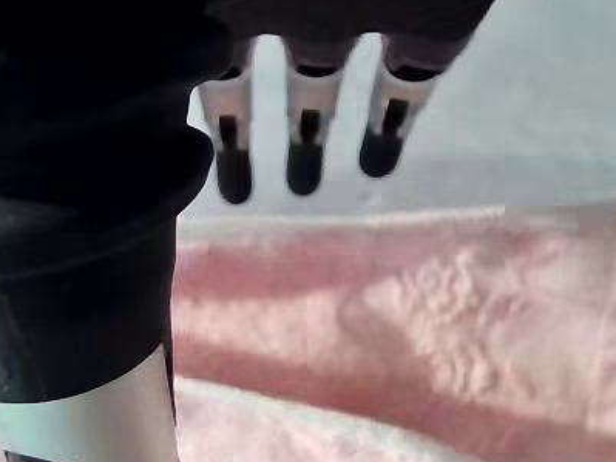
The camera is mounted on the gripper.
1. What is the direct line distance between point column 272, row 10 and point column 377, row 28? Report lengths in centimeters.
Around 2.1 centimetres.
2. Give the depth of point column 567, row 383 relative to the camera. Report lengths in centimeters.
Around 22.7 centimetres.
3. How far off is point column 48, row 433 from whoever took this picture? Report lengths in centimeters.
Around 6.8 centimetres.
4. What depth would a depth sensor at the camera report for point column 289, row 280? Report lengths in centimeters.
Around 21.1 centimetres.
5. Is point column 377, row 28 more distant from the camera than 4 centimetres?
Yes.
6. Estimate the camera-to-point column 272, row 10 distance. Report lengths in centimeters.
Around 7.4 centimetres.
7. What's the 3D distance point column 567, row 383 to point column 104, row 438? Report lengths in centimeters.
Around 22.5 centimetres.
